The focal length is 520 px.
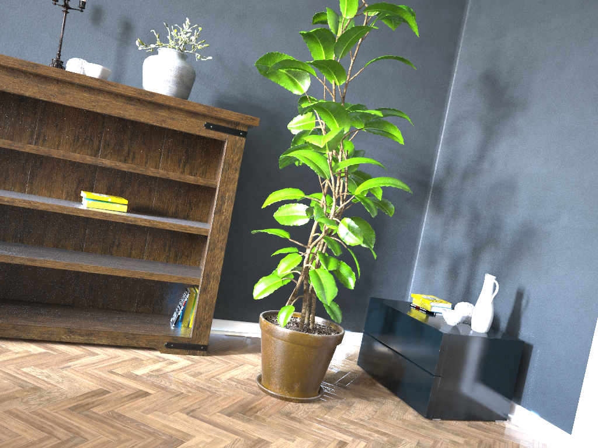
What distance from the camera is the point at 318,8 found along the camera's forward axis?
294 cm

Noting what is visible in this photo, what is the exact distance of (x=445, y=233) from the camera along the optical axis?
3139 mm

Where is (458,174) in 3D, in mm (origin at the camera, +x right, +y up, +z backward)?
(958, 346, -3107)

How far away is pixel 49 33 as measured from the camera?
248cm

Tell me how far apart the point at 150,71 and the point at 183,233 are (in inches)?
33.7

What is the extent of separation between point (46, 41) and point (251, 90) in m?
1.03

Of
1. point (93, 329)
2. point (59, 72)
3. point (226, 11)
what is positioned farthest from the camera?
point (226, 11)

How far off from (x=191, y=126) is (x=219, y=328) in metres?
1.19

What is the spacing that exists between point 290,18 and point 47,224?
169 cm

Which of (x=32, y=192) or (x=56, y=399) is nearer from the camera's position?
(x=56, y=399)

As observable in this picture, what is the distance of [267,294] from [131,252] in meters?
0.97

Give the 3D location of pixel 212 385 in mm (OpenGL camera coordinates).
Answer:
(-362, -640, -2163)

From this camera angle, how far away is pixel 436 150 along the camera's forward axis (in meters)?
3.32

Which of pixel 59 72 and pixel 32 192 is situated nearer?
pixel 59 72

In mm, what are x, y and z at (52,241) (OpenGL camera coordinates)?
(-1217, -44, -2559)

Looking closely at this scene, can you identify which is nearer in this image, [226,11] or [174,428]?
[174,428]

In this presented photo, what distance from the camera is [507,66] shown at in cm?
286

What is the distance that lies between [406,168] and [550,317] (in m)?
1.29

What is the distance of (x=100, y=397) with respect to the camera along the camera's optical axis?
1.85m

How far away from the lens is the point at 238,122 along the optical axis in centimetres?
240

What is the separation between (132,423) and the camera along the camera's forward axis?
171 cm

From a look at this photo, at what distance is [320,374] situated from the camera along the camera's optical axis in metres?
2.18

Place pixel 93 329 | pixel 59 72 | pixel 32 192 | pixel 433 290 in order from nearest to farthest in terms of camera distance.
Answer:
pixel 59 72
pixel 93 329
pixel 32 192
pixel 433 290
